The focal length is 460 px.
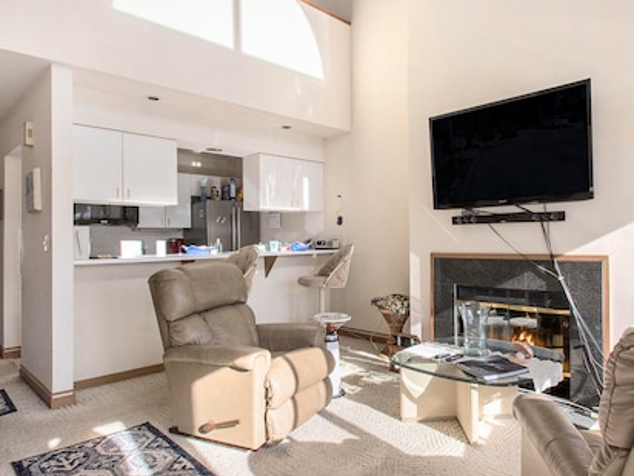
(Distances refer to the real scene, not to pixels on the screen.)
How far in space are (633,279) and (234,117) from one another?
3.93 meters

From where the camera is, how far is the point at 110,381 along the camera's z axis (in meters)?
4.05

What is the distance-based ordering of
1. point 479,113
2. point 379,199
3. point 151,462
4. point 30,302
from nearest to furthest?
point 151,462 → point 479,113 → point 30,302 → point 379,199

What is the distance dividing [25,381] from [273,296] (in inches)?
85.8

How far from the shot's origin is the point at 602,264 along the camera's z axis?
2.78m

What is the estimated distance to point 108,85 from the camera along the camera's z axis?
398 cm

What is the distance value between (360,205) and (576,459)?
4230 mm

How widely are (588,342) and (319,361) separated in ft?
5.80

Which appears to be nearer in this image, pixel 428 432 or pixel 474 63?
pixel 428 432

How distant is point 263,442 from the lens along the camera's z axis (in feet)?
8.57

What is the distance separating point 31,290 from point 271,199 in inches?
91.0

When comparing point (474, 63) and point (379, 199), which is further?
point (379, 199)

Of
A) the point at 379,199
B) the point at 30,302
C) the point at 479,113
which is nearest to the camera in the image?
the point at 479,113

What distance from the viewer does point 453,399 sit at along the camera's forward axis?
2.85 m

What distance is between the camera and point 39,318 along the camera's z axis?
3.91 m

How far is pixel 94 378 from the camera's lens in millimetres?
3984

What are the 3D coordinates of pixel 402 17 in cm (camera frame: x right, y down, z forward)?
(93, -236, 474)

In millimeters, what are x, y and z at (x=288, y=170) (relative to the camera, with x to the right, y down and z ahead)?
(-300, -800, 5442)

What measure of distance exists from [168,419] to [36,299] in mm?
1651

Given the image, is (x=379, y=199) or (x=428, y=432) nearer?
(x=428, y=432)

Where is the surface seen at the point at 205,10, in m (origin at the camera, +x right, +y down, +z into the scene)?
(-0.94, -1.99, 4.10)

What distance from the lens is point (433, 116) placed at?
3774 mm

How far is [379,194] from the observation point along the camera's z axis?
16.6ft
